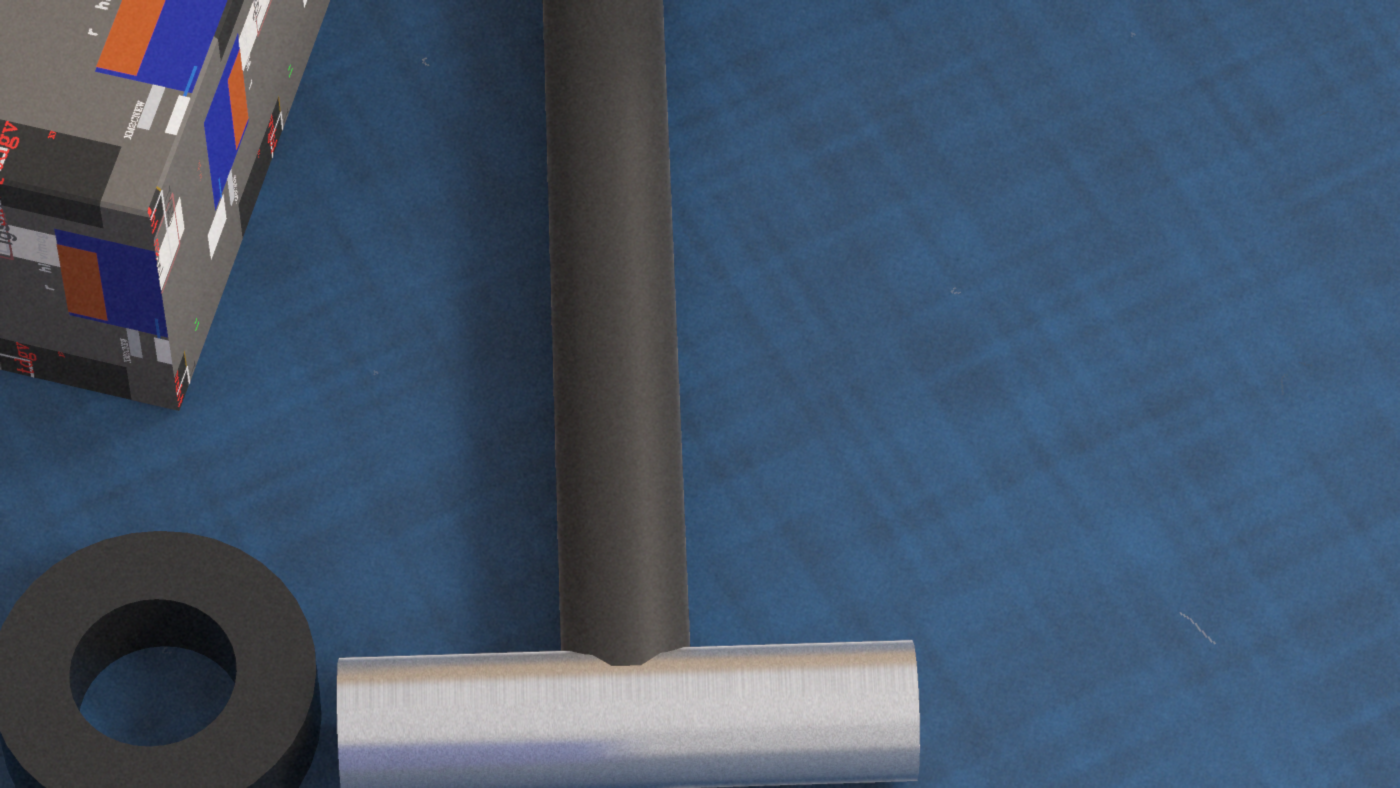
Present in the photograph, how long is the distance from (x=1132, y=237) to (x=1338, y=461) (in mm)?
66

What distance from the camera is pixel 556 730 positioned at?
101.7 cm

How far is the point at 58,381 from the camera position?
108.3 cm

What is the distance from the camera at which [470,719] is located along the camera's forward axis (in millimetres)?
1017

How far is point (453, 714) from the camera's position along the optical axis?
3.336 ft

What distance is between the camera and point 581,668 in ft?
3.354

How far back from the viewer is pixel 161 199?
3.364 feet

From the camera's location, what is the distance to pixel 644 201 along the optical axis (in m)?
1.080

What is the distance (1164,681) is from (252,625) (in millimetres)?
178

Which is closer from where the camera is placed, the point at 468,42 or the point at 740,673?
the point at 740,673

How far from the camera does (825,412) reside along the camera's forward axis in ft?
3.550

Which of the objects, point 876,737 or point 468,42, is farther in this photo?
point 468,42

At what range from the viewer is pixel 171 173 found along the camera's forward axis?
3.374 ft

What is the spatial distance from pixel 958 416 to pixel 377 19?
0.154 meters

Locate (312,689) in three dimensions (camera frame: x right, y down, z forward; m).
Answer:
(-0.074, 0.056, 1.027)

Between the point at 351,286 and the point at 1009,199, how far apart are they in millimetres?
137

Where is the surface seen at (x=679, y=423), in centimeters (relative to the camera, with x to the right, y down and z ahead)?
(-0.4, 0.6, 106.3)

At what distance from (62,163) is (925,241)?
0.185 m

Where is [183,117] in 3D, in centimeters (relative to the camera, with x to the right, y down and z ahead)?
(-9.9, -5.3, 103.1)

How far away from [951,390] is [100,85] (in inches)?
7.21
